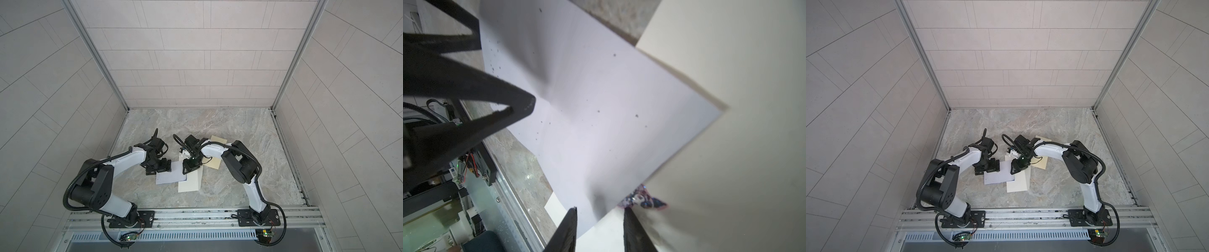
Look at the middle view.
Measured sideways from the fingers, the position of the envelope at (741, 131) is 5.2 cm right.
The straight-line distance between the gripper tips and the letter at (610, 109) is 6.7 cm.
